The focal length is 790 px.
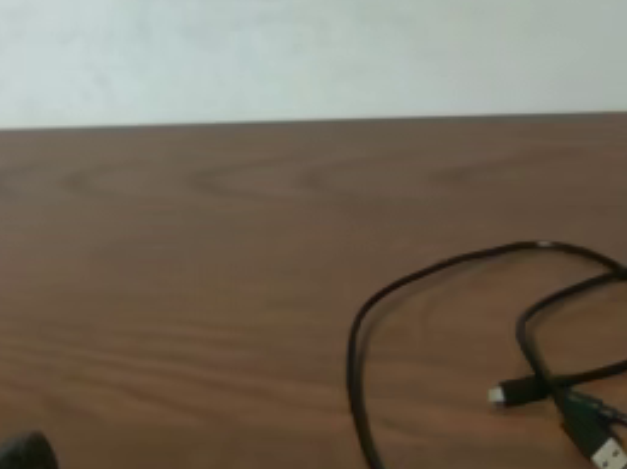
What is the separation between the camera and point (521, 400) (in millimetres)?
339

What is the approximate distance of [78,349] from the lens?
18.06 inches

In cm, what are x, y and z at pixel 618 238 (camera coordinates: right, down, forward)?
(17.6, 0.2, 43.2)

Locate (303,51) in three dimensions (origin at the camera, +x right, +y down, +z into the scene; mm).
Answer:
(-6, -150, 652)

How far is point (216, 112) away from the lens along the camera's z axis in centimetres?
71.1

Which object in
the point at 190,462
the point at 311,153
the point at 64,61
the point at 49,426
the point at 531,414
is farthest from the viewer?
the point at 64,61

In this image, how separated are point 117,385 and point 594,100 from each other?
396 mm

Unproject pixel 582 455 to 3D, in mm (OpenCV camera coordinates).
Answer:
(109, 90, 306)

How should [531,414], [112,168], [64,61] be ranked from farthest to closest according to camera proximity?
[64,61], [112,168], [531,414]

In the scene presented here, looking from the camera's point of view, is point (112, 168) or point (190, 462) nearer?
point (190, 462)

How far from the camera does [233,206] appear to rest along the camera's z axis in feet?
1.869

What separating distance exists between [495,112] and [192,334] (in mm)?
311

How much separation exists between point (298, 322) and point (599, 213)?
0.191 m

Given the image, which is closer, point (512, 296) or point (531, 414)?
point (531, 414)

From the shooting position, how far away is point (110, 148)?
716 millimetres

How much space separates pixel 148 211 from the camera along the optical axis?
59.0cm

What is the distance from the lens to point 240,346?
42.6 cm

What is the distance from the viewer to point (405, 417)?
1.152 ft

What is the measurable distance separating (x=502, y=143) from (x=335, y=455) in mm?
306

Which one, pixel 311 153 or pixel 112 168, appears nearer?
pixel 311 153

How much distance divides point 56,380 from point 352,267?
0.170 m

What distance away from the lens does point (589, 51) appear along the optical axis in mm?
565

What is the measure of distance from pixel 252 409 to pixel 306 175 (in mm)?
244
